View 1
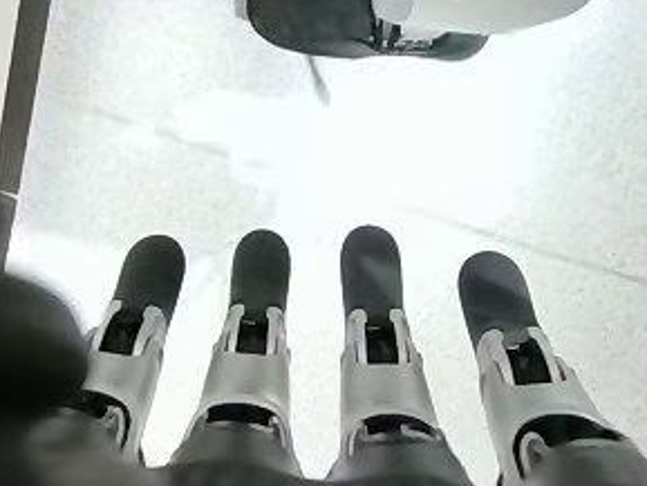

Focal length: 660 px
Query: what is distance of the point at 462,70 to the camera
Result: The image puts the point at 462,70 at a depth of 54.1 cm.
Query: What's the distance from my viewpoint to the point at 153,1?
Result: The estimated depth of the point at 153,1 from the camera is 53.3 cm.
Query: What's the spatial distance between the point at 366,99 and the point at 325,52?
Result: Measured point to point, the point at 366,99 and the point at 325,52 are 5.2 cm apart.
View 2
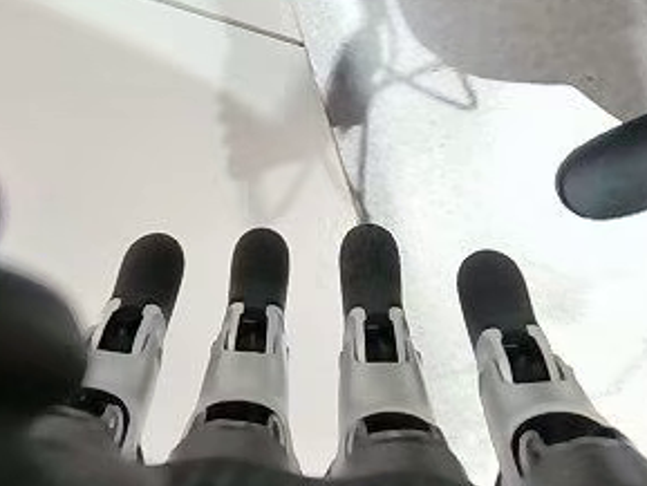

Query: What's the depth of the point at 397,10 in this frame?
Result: From the viewpoint of this photo, the point at 397,10 is 54.6 cm away.
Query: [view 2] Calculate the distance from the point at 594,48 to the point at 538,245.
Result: A string stretched from the point at 594,48 to the point at 538,245 would measure 15.3 cm.
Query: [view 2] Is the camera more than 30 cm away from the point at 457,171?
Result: yep
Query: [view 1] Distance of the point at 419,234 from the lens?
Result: The camera is separated from the point at 419,234 by 56.9 cm.
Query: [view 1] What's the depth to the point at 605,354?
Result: As far as I can tell, the point at 605,354 is 58.7 cm from the camera.
